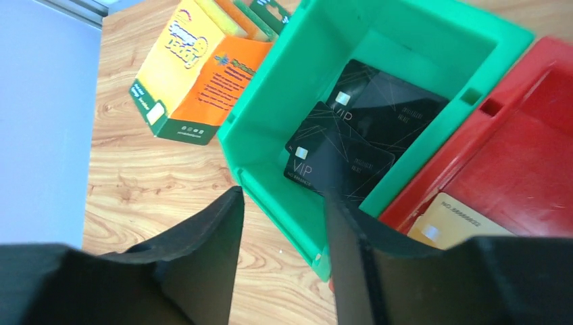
What is the distance between the gold card at pixel <453, 224> and point <188, 294>, measured point to point, in metres?
Approx. 0.18 meters.

What is the distance between point <346, 248> and point <118, 82>, measured point to point, in metres?
Approx. 0.45 meters.

What is the distance between point <364, 246> and point <334, 108>, measured point to point, in metres?
Approx. 0.18 meters.

What is the distance between point <48, 202> and point <256, 282>, measured point to point, in metres?
Approx. 0.39 meters.

Camera distance of the gold card at pixel <453, 224>, in metres?
Approx. 0.19 meters.

